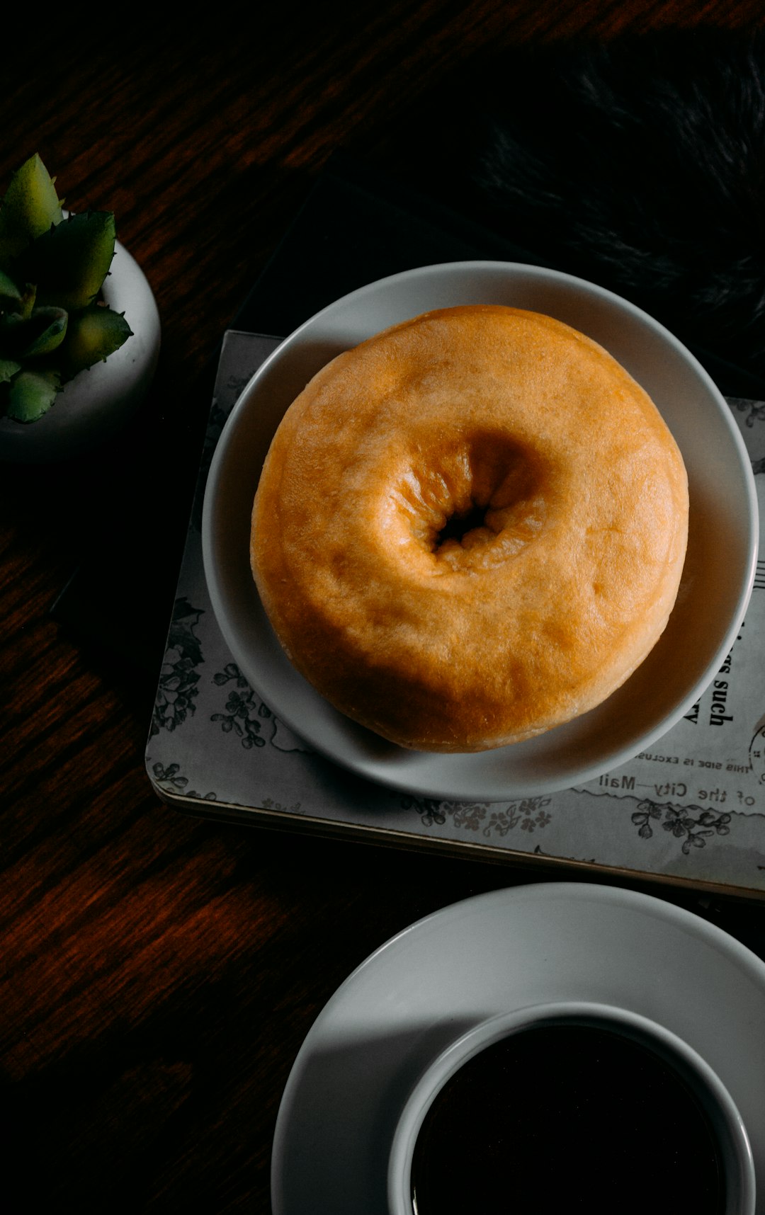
Input: What's the length of the vector from the donut at <468, 527> to the green succulent leaf at <71, 260>?
Output: 121mm
Input: How much distance separates the camera from the green succulent leaf at <71, 260>?
Output: 329mm
Input: Report the point-to-point distance between the plate rim at <431, 760> and the white ceramic plate at <698, 587>.
Output: 86mm
Input: Please determine how far apart point <720, 61> and point <559, 691> are.
Output: 226mm
